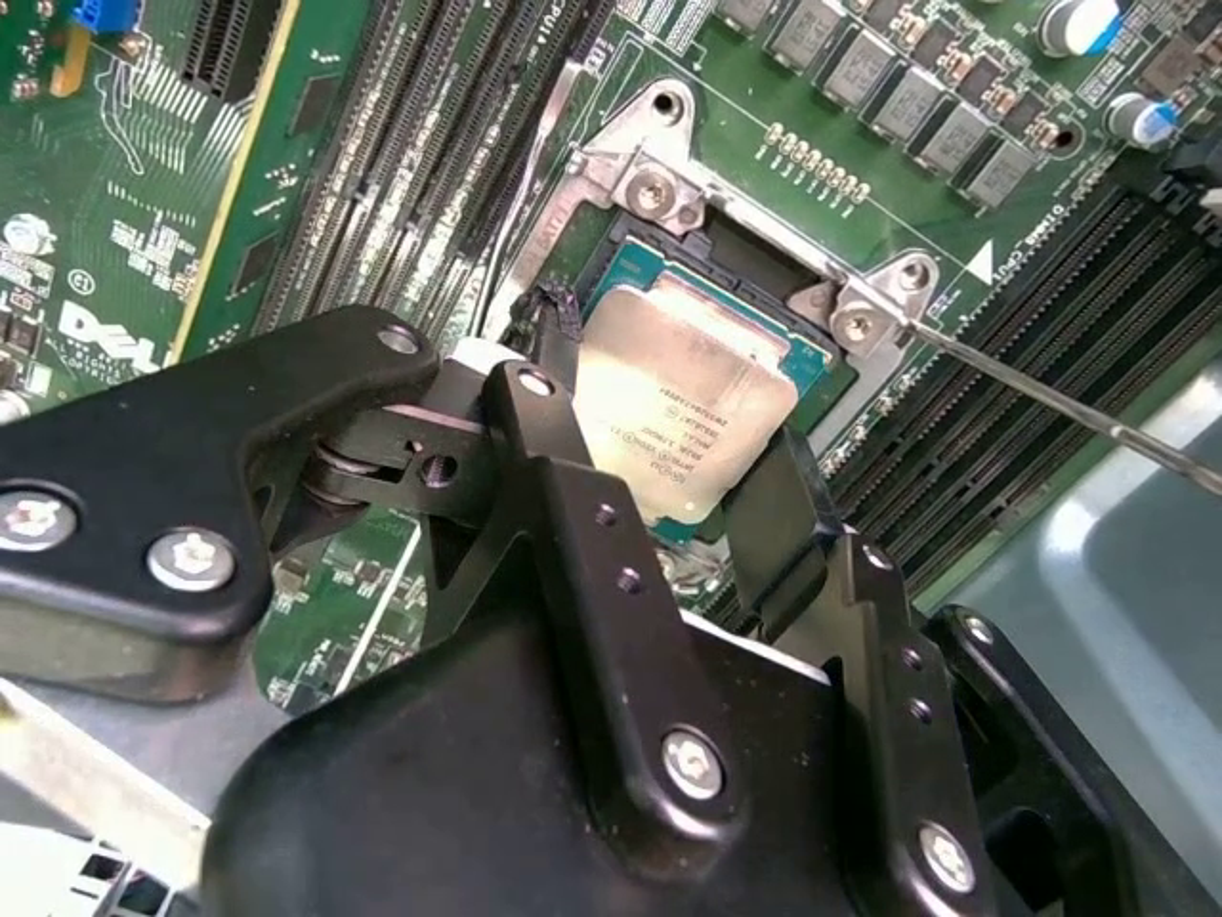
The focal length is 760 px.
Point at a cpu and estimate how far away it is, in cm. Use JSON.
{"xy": [686, 405], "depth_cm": 14.7}
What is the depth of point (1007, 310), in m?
0.142
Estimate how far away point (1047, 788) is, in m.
0.097
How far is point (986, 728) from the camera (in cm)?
10.7
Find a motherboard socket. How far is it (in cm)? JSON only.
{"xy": [659, 191], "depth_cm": 13.3}
